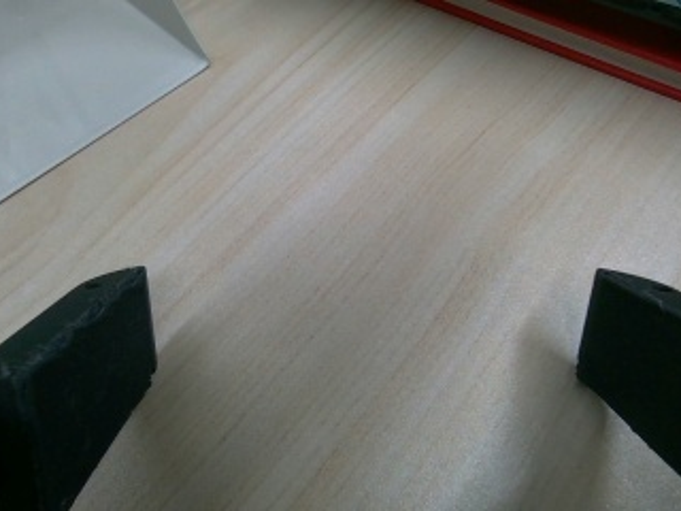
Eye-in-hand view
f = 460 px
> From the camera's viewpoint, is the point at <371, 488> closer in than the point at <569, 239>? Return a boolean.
true
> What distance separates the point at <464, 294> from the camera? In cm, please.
10.6 centimetres
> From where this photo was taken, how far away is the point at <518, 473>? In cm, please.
8.9 centimetres
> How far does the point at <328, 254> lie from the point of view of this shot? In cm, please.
11.0 centimetres
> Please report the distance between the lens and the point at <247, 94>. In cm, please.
13.3 centimetres
